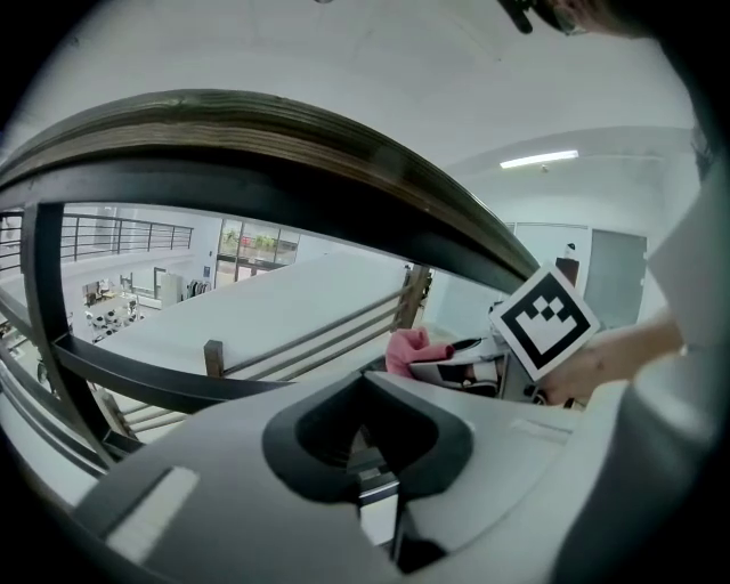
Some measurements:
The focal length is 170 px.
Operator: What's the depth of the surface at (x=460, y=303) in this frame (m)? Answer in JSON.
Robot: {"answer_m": 3.12}
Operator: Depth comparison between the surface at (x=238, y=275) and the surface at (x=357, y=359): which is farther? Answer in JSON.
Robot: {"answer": "surface at (x=238, y=275)"}
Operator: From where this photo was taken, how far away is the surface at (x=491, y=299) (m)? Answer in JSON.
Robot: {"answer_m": 2.57}
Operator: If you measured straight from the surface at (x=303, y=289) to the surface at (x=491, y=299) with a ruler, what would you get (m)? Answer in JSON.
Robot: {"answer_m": 2.93}
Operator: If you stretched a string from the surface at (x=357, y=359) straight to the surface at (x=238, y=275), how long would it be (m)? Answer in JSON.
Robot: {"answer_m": 6.55}
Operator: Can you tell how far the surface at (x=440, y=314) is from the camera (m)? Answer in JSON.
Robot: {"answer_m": 3.48}
